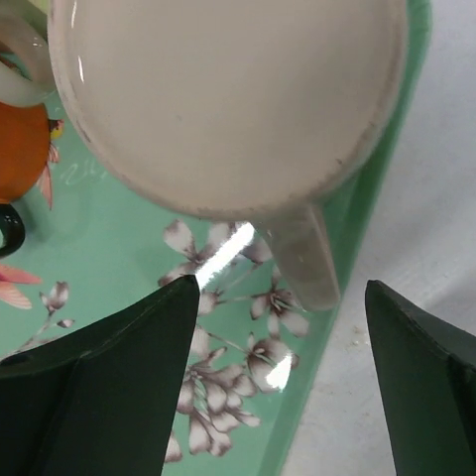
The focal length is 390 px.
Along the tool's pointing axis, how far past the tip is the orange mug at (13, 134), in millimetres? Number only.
88
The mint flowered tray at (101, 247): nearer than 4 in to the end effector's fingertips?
No
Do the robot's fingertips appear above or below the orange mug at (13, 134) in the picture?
Below
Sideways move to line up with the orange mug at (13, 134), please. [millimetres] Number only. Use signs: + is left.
+142
